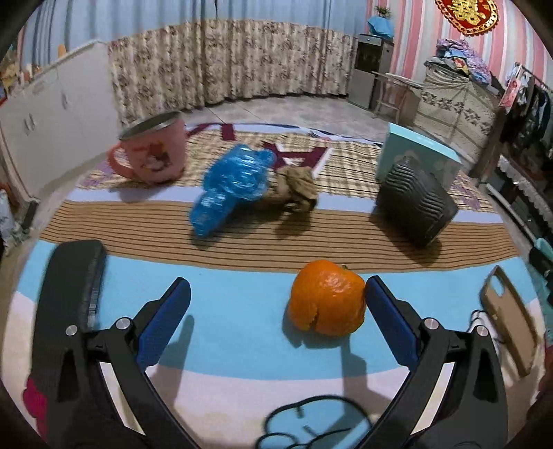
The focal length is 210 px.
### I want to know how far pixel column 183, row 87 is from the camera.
Estimated at 1.639 metres.

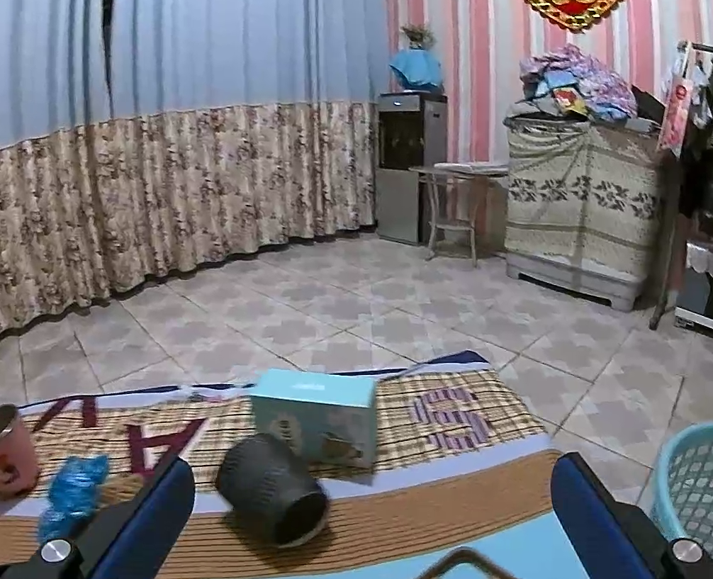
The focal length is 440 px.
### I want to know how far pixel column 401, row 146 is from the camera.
Estimated at 2.851 metres.

